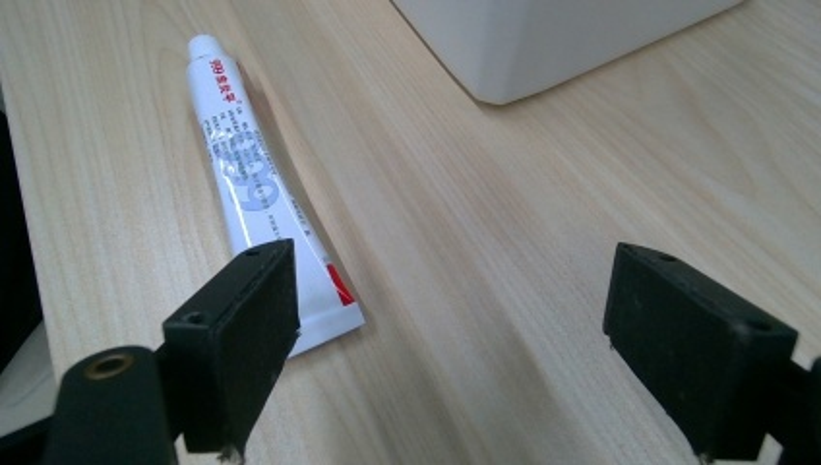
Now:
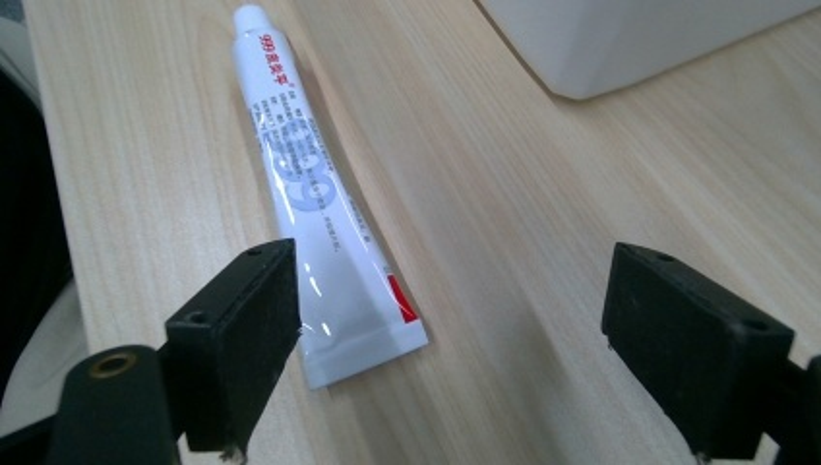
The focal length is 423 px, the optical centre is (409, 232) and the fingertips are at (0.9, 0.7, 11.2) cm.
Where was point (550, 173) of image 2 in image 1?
[478, 170]
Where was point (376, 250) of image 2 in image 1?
[316, 242]
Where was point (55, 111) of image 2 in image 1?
[22, 137]
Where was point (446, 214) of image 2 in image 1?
[383, 209]
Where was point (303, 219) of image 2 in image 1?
[249, 218]
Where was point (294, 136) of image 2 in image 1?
[241, 146]
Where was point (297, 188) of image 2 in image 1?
[243, 191]
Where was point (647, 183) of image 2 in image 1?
[564, 174]
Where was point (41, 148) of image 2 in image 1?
[12, 178]
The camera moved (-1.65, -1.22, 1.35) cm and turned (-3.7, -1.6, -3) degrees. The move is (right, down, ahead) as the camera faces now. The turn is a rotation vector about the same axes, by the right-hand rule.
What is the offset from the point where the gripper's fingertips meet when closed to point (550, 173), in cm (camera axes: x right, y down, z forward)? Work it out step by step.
Same point in image 1: (478, 170)
Lens distortion: small
Without the rotation = (478, 170) rotated by (3.7, 1.6, 3) degrees = (495, 146)
Shift in x = 495 - 550 = -55 px
Pixels from centre = 495 - 409 = 86 px
Depth = (focal length × move right - pixels from centre × move ahead) / shift = (423 × (-1.65) - 86 × 1.35) / (-55) = (-697.95 - 116.1) / (-55) = -814.05 / (-55) = 14.8 cm
Right of the camera = (x - centre x) × depth / focal length = (550 - 409) × 14.8 / 423 = 4.9 cm
Down from the camera = (y - centre y) × depth / focal length = (173 - 232) × 14.8 / 423 = -2.1 cm
From the fingertips = (right, down, depth) - fingertips = (4.9, -2.1, 14.8) - (0.9, 0.7, 11.2) = (4.0, -2.8, 3.6) cm
Between the fingers? no
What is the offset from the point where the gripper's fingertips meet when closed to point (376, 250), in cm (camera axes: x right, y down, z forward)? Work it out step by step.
Same point in image 1: (316, 242)
Lens distortion: small
Without the rotation = (316, 242) rotated by (3.7, 1.6, 3) degrees = (329, 210)
Shift in x = 329 - 376 = -47 px
Pixels from centre = 329 - 409 = -80 px
Depth = (focal length × move right - pixels from centre × move ahead) / shift = (423 × (-1.65) - (-80) × 1.35) / (-47) = (-697.95 - (-108)) / (-47) = -589.95 / (-47) = 12.6 cm
Right of the camera = (x - centre x) × depth / focal length = (376 - 409) × 12.6 / 423 = -1.0 cm
Down from the camera = (y - centre y) × depth / focal length = (250 - 232) × 12.6 / 423 = 0.5 cm
From the fingertips = (right, down, depth) - fingertips = (-1.0, 0.5, 12.6) - (0.9, 0.7, 11.2) = (-1.9, -0.2, 1.4) cm
Between the fingers? maybe
